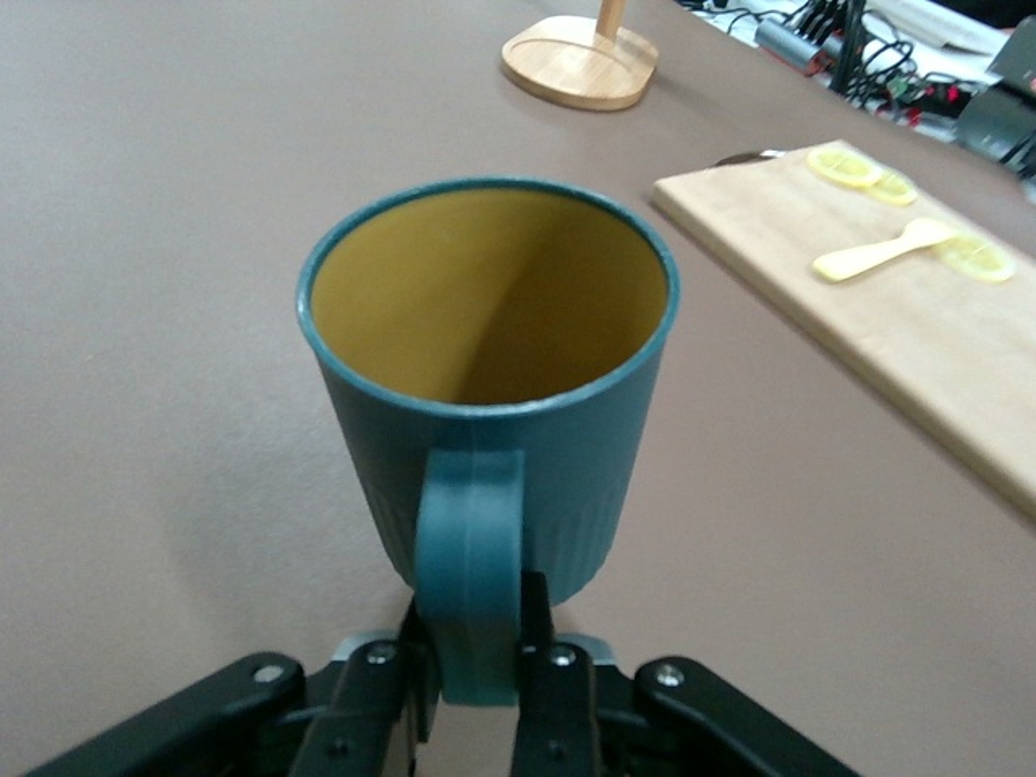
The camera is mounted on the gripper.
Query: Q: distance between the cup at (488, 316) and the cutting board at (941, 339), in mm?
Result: Approximately 339 millimetres.
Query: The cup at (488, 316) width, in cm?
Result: Approximately 7 centimetres.
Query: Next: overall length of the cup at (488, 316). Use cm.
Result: Approximately 11 centimetres.
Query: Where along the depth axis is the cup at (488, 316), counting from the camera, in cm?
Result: Approximately 18 centimetres.
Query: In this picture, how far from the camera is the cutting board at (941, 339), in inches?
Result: Approximately 15 inches.
